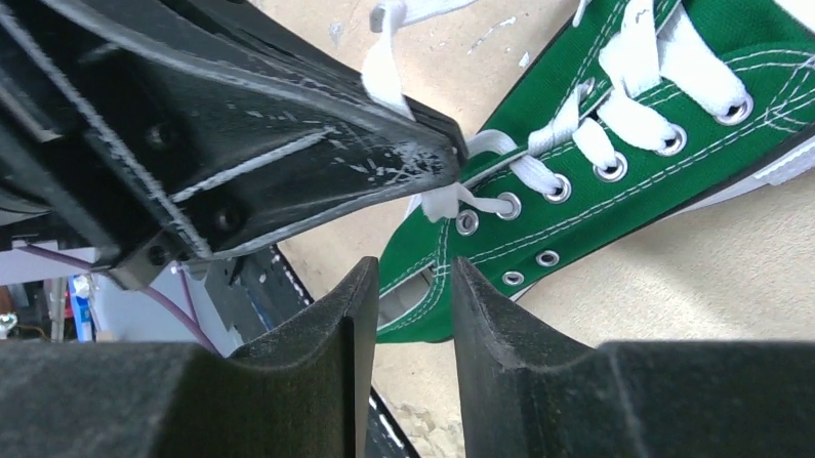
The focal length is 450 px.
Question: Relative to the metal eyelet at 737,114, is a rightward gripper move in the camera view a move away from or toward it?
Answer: toward

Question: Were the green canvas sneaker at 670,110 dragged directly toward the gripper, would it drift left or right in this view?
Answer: left

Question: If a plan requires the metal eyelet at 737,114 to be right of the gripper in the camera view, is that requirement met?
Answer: yes

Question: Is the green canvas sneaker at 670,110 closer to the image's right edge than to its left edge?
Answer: yes

